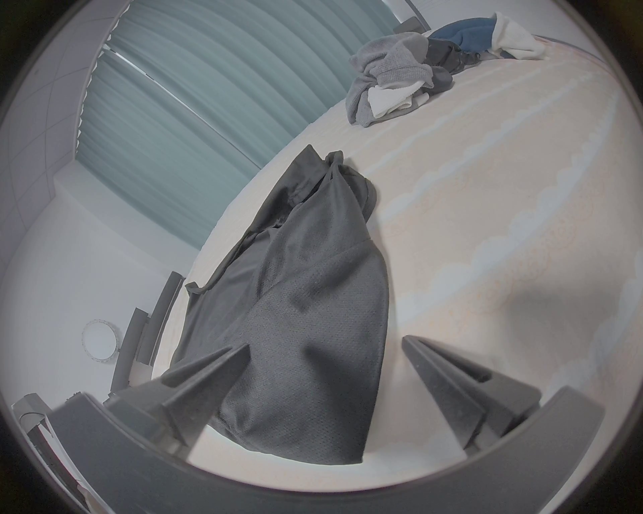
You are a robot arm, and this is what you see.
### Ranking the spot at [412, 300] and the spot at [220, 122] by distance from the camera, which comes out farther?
the spot at [220, 122]

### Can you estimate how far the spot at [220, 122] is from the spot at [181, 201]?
roughly 106 centimetres

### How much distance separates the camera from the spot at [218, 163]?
roughly 137 centimetres

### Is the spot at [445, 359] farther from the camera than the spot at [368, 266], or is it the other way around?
the spot at [368, 266]

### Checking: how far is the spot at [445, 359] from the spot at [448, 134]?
roughly 20 centimetres

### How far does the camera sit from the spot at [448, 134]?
roughly 13 centimetres

